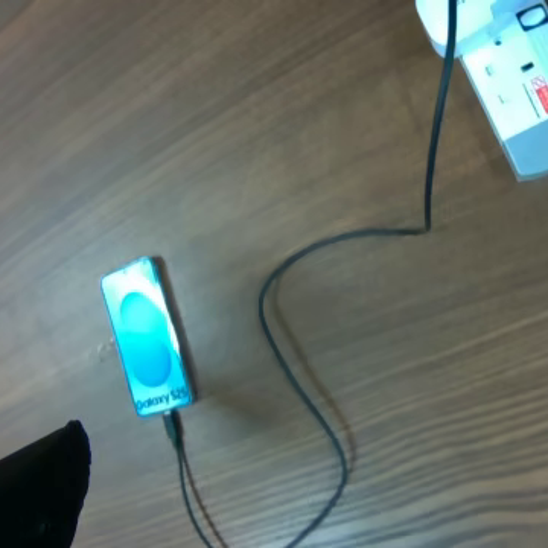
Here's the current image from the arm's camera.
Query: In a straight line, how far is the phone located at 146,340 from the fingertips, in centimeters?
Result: about 42.2 centimeters
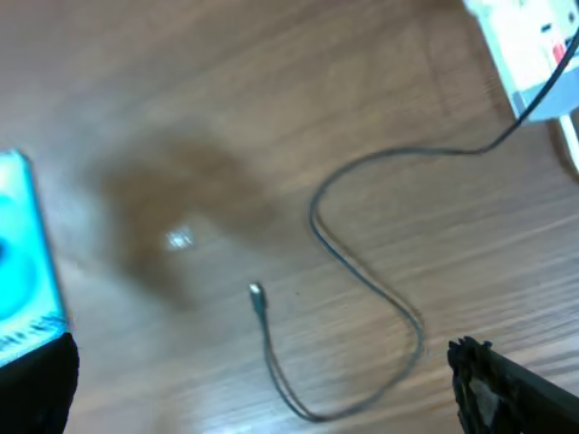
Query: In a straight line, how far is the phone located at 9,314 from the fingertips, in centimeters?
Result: about 21.9 centimeters
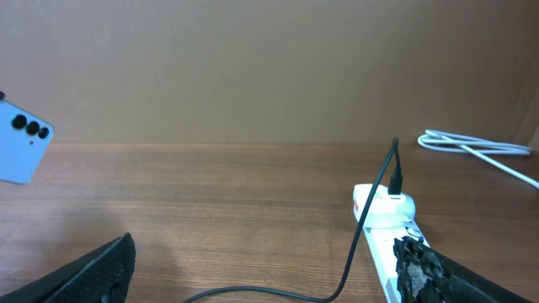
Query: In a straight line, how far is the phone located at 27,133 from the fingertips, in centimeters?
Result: about 30.4 centimeters
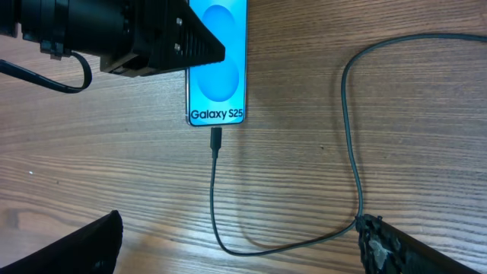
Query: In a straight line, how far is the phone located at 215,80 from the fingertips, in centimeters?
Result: about 21.1 centimeters
